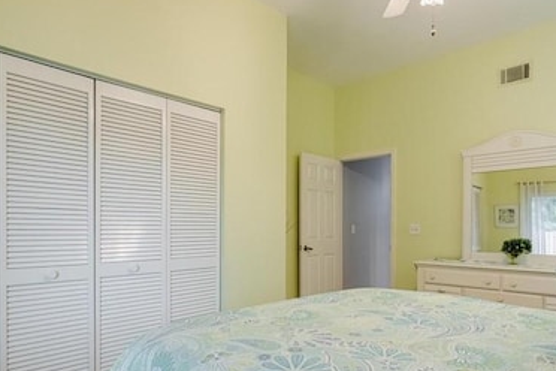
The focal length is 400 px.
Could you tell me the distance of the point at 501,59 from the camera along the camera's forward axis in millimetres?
3725

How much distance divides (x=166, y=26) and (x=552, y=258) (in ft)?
11.3

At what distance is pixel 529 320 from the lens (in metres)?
1.41

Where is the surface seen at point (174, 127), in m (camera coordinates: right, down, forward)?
(-0.68, -0.36, 2.76)

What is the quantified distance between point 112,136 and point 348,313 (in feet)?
5.68

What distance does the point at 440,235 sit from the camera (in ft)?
13.0

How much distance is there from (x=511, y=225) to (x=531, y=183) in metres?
0.39

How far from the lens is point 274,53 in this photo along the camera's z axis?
3433mm

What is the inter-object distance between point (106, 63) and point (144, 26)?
1.23 feet

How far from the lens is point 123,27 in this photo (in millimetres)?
2515

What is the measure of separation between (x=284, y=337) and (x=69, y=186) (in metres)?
1.62

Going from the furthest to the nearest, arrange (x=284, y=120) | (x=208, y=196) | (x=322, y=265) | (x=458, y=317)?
(x=322, y=265)
(x=284, y=120)
(x=208, y=196)
(x=458, y=317)

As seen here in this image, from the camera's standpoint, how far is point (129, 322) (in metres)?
2.41

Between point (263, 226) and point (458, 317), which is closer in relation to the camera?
point (458, 317)

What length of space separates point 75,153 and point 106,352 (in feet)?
3.78

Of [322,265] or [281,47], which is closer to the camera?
[281,47]

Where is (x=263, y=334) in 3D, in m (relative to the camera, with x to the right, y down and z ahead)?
(-0.04, 0.47, 1.22)

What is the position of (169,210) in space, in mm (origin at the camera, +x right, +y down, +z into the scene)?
(-707, 175, 2667)

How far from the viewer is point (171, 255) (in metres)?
2.64

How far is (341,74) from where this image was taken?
15.4 ft

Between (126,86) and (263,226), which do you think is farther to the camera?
(263,226)

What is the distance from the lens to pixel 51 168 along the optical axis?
7.18 ft

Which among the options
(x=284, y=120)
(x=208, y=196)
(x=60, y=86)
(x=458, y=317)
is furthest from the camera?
(x=284, y=120)
